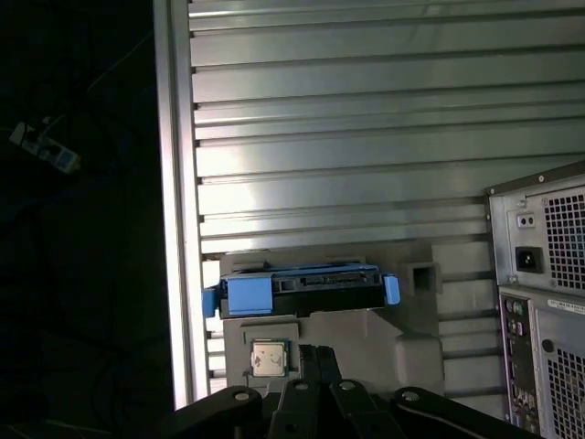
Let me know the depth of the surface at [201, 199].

About 0.374 m.

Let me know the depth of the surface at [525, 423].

About 0.338 m.

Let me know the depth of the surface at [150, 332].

About 1.165 m.

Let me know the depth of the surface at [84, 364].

About 1.155 m.

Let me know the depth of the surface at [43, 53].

About 1.199 m.

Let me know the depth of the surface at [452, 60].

About 0.387 m.

